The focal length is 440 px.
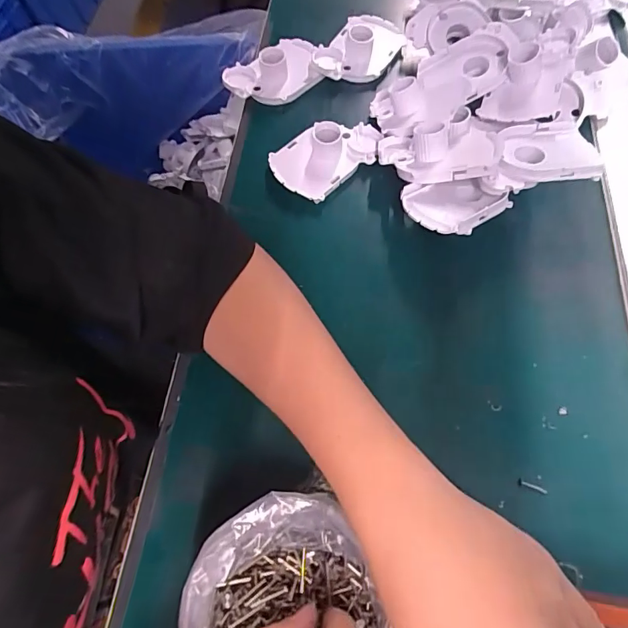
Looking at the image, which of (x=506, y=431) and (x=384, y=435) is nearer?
(x=384, y=435)

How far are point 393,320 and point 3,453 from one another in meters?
0.254

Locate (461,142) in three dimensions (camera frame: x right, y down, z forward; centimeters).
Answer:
(12.6, -14.8, 35.9)

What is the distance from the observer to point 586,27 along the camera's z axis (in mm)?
362

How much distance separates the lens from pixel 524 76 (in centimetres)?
36.1

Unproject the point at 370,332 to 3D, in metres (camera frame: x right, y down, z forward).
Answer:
(0.046, 0.012, 0.355)

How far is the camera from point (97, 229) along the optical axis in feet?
0.801

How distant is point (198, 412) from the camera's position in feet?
1.104

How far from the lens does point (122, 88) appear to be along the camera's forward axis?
2.319 ft

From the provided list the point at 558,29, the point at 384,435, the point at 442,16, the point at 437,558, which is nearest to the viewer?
the point at 437,558

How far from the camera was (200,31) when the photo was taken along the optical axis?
2.189ft

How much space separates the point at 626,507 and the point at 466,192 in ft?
0.825

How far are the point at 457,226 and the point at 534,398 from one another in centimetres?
13.9

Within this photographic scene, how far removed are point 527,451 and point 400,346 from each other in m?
0.113

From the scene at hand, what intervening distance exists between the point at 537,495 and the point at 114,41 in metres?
0.794

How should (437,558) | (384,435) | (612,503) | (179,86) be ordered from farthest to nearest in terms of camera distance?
(179,86) → (612,503) → (384,435) → (437,558)

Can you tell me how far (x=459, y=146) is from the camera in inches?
13.96

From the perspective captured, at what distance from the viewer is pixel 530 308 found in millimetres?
347

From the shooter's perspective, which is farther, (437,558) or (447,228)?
(447,228)

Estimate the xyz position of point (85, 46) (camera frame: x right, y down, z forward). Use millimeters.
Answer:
(-355, -420, 659)

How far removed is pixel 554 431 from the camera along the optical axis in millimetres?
320

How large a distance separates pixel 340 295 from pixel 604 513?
0.766 feet

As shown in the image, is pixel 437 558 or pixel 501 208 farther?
pixel 501 208
